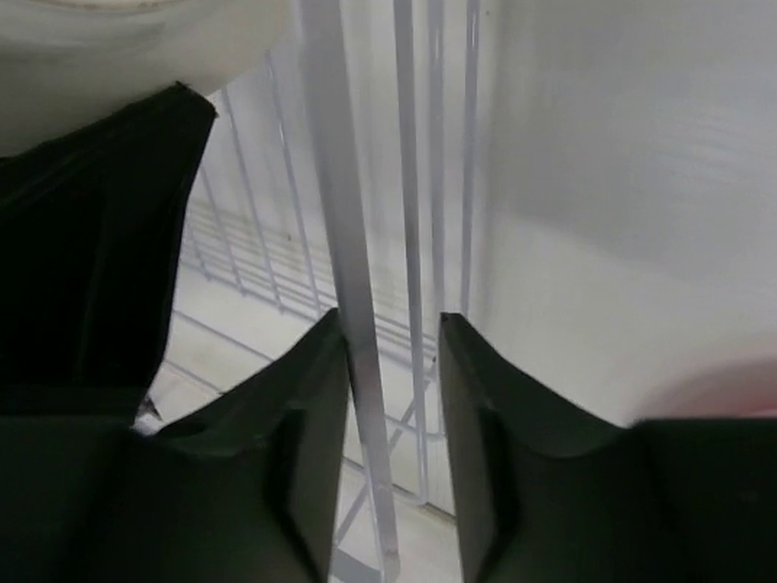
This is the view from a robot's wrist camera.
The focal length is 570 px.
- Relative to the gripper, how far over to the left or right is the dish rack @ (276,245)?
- Something like 6.6 cm to the left.
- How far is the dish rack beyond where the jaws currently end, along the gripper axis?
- 12.9 cm ahead.
